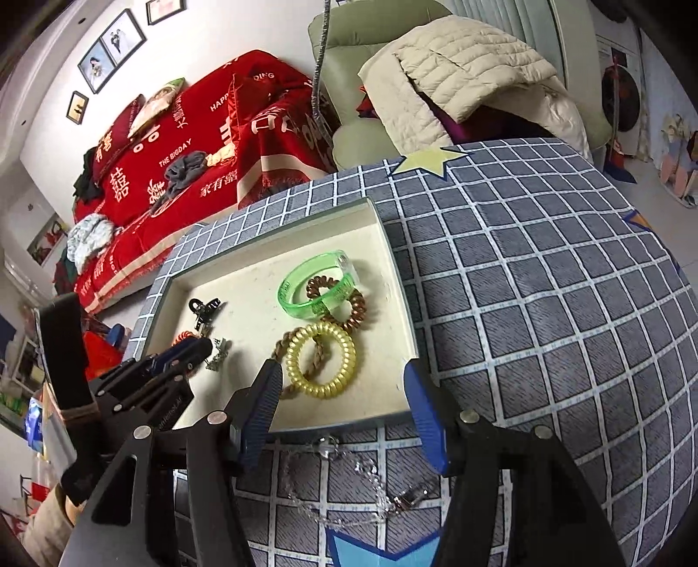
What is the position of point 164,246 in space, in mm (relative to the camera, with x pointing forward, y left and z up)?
(1098, 874, 254)

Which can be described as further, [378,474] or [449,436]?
[378,474]

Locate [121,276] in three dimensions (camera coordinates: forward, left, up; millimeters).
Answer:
(1226, 1341, 133)

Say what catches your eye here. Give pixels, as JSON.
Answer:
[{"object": "chain", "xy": [381, 499]}]

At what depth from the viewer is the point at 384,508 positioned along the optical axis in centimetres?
12.7

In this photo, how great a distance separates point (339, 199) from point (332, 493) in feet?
1.07

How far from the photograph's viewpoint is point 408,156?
1.150 ft

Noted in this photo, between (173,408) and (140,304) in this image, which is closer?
(173,408)

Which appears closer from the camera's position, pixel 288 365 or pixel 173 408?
pixel 173 408

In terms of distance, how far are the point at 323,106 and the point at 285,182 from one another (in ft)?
2.43

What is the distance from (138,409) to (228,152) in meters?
1.39

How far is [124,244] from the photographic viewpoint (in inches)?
46.04

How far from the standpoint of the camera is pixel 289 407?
0.19 metres

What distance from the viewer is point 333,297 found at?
205mm

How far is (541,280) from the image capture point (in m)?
0.18

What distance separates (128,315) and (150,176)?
1006 millimetres

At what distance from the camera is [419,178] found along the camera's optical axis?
0.31 metres

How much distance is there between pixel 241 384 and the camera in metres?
0.22
